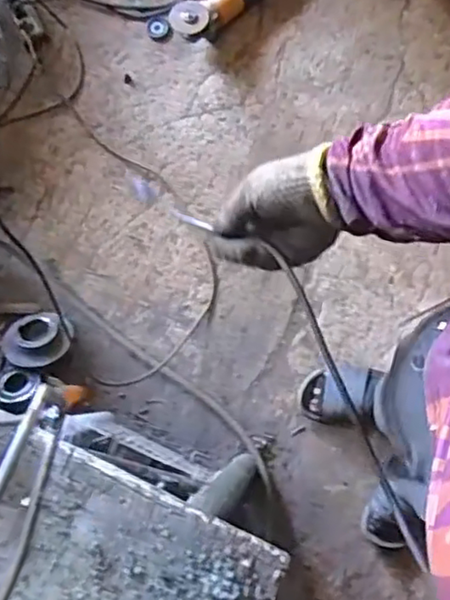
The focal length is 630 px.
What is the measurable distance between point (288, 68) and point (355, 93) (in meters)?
0.162

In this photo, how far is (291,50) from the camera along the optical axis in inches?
55.16

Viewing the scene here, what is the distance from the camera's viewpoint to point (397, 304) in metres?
1.274

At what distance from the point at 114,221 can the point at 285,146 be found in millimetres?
412

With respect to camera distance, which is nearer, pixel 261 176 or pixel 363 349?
pixel 261 176

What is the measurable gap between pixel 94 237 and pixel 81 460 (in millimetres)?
1008

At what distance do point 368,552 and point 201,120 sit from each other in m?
0.940

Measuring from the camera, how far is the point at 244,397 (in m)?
1.275

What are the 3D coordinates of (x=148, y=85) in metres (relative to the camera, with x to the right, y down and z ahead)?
(-0.174, -0.488, 1.396)

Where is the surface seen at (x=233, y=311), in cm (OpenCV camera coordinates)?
(1.9, 2.2, 130.4)

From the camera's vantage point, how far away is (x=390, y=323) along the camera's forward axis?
1268 millimetres

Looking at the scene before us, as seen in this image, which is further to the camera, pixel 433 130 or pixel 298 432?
pixel 298 432

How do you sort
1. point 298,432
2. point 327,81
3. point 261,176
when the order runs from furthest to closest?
point 327,81 → point 298,432 → point 261,176

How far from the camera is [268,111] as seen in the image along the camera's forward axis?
4.456 ft

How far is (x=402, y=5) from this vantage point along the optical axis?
4.559 feet

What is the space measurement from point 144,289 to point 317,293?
0.359 metres

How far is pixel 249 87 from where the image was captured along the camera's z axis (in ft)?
4.503

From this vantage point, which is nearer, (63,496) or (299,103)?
(63,496)

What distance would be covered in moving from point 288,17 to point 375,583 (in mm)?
1203

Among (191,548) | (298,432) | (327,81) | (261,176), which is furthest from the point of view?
(327,81)

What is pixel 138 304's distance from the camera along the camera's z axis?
131.7 centimetres

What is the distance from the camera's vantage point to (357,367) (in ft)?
4.068

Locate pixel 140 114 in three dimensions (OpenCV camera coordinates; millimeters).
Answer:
(-189, -416, 1386)
